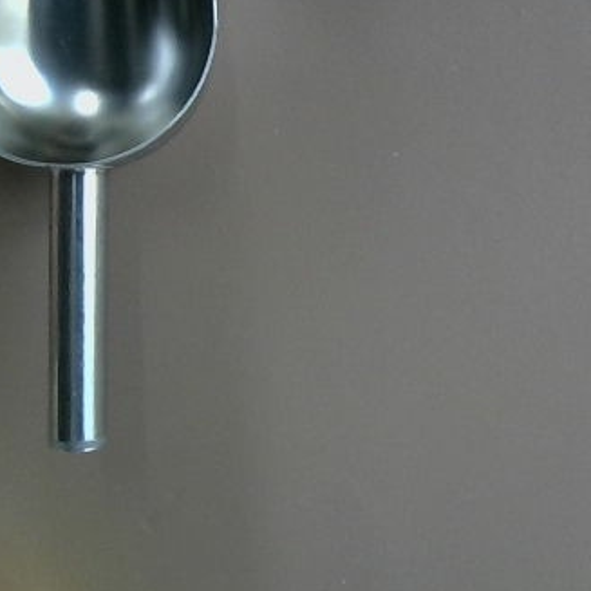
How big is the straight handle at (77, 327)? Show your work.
Physical size ≈ 9.7 cm
Endpoints: (77, 168), (77, 450)
Size in pixels = 450 − 168 = 282 px
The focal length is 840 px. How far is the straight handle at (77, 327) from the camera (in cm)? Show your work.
Depth = focal length × physical size / size in pixels = 840 × 9.7 / 282 = 28.9 cm
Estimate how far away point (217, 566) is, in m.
0.34
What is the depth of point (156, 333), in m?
0.33
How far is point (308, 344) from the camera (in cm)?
33.2
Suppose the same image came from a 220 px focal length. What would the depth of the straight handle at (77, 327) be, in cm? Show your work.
Depth = focal length × physical size / size in pixels = 220 × 9.7 / 282 = 7.6 cm
